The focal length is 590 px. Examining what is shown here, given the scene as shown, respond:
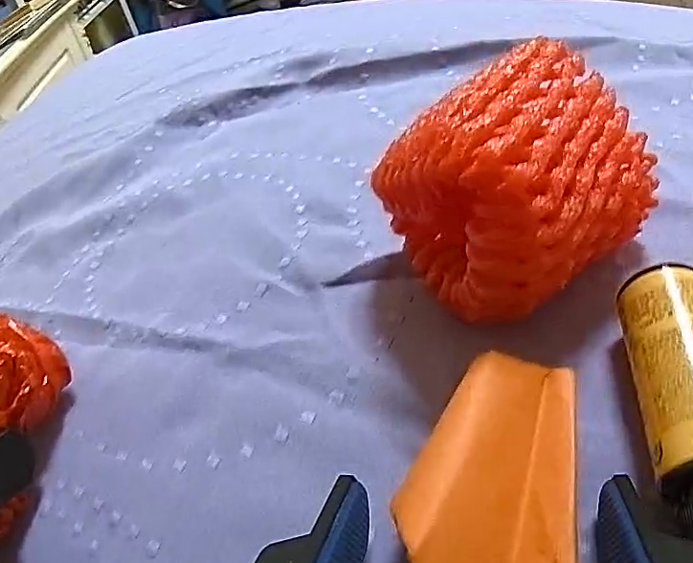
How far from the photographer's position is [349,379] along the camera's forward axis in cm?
15.6

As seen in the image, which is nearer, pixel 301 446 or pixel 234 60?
pixel 301 446

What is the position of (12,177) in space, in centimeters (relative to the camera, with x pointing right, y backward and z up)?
(-22.8, -34.9, 7.3)

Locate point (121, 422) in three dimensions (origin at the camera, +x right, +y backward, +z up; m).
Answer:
(-0.072, -0.171, -0.041)

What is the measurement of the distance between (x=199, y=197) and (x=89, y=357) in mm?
81

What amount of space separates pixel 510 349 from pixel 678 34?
0.205 metres

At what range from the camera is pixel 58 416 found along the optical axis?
18.2 cm

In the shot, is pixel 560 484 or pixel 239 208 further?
pixel 239 208

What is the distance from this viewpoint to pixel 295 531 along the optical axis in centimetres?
13.0

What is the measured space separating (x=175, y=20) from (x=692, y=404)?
203.9 centimetres

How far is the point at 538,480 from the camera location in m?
0.106

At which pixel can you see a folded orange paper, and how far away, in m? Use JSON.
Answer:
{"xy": [499, 494], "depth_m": 0.105}

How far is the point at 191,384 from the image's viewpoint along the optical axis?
0.566 ft

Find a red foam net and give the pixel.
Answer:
(518, 188)

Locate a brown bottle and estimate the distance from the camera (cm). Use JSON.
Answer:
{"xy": [690, 389], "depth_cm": 10.1}

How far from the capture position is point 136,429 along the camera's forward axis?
0.167 m

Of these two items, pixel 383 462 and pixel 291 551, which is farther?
pixel 383 462

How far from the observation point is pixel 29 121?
1.423 ft

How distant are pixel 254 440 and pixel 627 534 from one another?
3.88 inches

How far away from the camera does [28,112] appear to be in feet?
1.501
